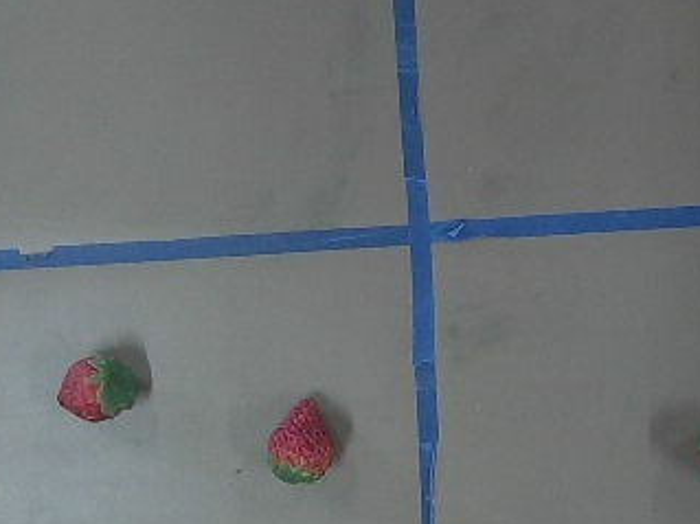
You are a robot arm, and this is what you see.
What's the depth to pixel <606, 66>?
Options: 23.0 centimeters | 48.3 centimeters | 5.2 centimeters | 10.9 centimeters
48.3 centimeters
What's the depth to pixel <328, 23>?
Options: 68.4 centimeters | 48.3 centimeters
48.3 centimeters
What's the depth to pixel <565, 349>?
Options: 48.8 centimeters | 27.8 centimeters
48.8 centimeters
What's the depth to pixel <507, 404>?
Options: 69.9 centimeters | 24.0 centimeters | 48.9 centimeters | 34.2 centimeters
48.9 centimeters
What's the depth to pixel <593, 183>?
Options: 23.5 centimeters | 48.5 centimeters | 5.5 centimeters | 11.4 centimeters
48.5 centimeters
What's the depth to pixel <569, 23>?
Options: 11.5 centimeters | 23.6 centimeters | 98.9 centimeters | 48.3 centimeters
48.3 centimeters
